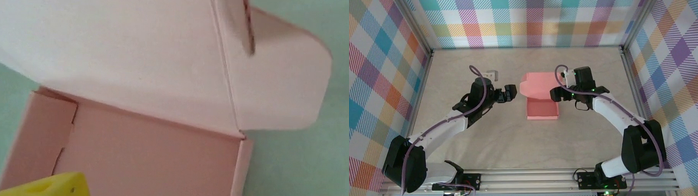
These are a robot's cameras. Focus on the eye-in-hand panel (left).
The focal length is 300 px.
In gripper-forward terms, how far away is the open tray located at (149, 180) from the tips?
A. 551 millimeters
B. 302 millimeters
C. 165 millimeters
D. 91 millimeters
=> D.
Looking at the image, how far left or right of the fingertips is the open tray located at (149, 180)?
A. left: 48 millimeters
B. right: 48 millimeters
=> A.
